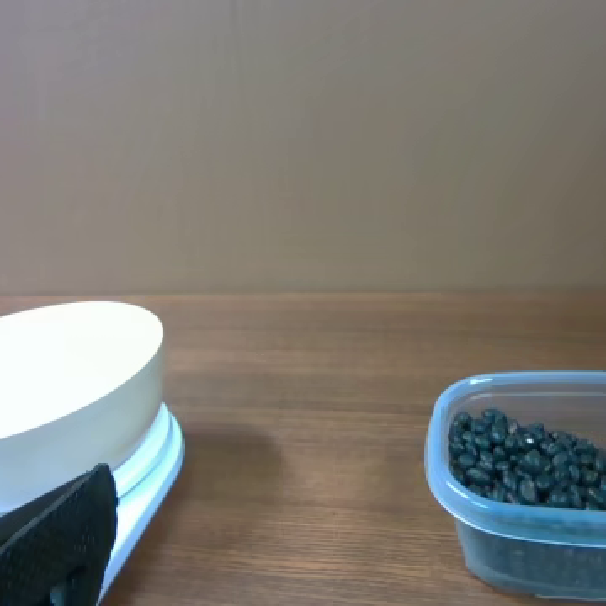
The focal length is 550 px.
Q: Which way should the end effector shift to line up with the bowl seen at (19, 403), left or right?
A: left
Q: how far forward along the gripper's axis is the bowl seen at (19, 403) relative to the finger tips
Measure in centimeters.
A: 23 cm
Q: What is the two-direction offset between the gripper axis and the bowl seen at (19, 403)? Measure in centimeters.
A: left 25 cm and down 14 cm
